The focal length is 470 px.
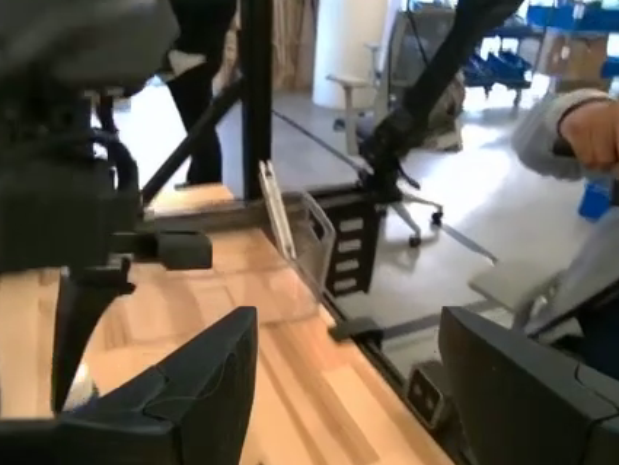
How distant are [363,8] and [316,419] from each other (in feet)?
13.743

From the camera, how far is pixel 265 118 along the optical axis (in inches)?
27.12

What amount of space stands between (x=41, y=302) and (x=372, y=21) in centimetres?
411.4

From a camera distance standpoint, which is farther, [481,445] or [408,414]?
[408,414]

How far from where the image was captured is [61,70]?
6.47 inches

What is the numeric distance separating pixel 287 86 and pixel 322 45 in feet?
3.046

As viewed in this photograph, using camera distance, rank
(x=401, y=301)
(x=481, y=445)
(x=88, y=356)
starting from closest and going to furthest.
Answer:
(x=481, y=445) → (x=88, y=356) → (x=401, y=301)

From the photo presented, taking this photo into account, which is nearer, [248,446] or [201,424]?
[201,424]

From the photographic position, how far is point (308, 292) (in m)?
0.606

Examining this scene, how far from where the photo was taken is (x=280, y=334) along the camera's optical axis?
1.764 ft

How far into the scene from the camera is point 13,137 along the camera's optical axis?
0.676 ft

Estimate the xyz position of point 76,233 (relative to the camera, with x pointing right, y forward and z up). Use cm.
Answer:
(-9.2, 18.6, -0.1)

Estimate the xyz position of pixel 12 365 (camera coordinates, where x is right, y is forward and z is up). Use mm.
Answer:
(-303, 473, -135)

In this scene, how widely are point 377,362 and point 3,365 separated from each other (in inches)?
15.22

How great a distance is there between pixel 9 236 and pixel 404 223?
2.556 metres

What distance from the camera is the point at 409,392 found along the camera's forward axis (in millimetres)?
438

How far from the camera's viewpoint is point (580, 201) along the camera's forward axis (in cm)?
302.8

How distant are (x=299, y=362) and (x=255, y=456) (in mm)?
121

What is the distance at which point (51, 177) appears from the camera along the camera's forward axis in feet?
0.632

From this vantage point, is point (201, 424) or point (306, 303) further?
point (306, 303)

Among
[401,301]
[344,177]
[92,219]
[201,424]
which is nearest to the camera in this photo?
[201,424]

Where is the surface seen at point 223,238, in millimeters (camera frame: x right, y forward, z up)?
(-132, 728, -9)

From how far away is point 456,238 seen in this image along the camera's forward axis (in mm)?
2520
